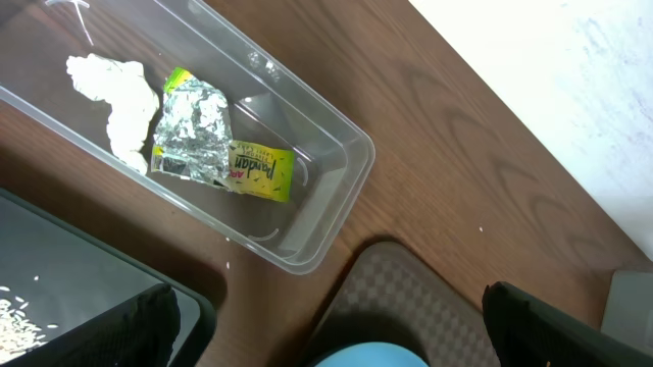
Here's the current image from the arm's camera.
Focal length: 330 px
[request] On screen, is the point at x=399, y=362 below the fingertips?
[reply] yes
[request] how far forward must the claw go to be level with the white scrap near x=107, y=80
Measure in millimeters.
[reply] around 211 mm
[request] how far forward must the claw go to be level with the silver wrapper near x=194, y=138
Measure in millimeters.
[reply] around 215 mm
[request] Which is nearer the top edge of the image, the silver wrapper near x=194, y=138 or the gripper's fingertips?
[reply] the silver wrapper near x=194, y=138
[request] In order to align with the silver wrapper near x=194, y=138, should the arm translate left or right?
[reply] left
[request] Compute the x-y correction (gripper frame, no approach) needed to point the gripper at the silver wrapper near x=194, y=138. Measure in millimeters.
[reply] left 121 mm, then down 21 mm
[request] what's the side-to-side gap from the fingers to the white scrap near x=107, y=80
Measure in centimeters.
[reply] left 18.3 cm
